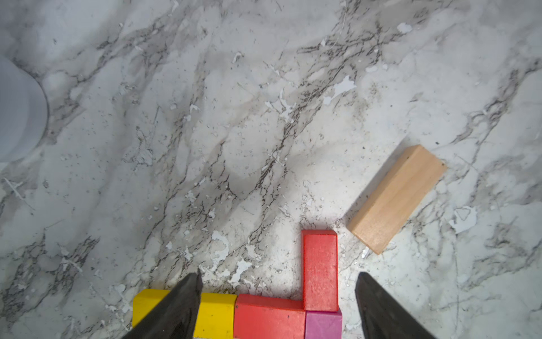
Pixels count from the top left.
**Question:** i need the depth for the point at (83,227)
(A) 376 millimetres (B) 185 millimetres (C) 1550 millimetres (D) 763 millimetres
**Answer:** B

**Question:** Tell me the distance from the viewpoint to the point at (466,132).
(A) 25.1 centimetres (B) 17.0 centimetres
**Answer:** B

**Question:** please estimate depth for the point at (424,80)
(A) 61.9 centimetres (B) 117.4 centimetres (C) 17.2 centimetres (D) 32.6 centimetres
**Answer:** C

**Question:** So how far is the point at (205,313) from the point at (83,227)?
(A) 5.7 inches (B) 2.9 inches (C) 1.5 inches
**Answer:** A

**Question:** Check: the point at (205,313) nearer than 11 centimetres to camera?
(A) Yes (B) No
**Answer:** B

